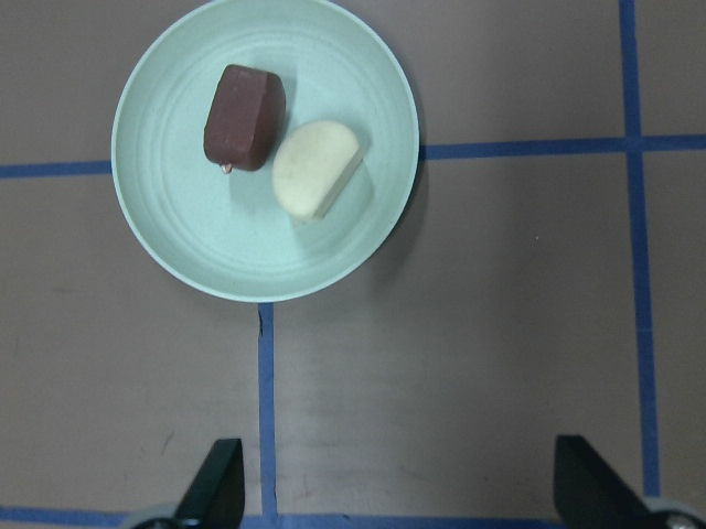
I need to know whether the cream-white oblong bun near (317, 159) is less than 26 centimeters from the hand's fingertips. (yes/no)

yes

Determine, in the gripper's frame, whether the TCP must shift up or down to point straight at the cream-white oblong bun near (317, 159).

up

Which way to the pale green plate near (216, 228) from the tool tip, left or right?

left

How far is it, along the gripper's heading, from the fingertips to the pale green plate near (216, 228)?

19.1 centimeters

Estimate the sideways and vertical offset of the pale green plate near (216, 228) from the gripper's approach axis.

left by 10.6 centimeters, up by 6.3 centimeters

